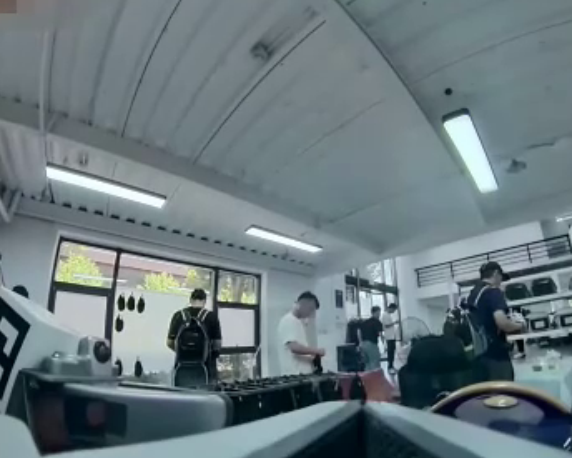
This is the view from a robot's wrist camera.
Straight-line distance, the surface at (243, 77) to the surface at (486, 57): 1.61 m.
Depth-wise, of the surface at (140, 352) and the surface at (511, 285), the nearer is the surface at (511, 285).
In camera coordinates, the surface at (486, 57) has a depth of 1.21 m.
